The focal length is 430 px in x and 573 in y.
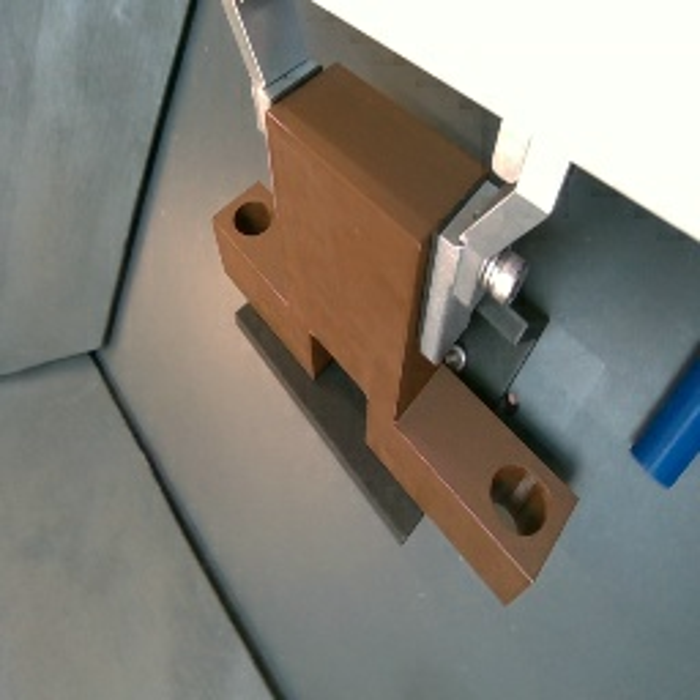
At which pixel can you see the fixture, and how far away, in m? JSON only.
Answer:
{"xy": [343, 425], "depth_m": 0.194}

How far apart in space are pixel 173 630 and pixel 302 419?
145 mm

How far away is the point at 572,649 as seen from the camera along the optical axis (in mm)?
175

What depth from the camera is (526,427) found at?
181mm

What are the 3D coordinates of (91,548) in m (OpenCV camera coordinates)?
(-0.181, 0.108, 0.306)

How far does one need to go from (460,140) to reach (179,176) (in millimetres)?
203

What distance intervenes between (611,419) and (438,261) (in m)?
0.10

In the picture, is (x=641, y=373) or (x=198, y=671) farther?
(x=198, y=671)

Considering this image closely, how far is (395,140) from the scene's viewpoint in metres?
0.12

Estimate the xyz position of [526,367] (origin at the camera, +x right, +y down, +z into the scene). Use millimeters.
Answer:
(78, 6, 180)

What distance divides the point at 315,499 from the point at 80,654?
0.597 ft

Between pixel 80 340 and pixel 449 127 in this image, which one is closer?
pixel 449 127

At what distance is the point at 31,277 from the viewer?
1.090 ft

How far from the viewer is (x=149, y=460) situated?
1.117ft

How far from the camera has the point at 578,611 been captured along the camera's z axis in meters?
0.17

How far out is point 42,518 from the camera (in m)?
0.32

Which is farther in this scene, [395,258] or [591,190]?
[591,190]

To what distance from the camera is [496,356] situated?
0.17 meters
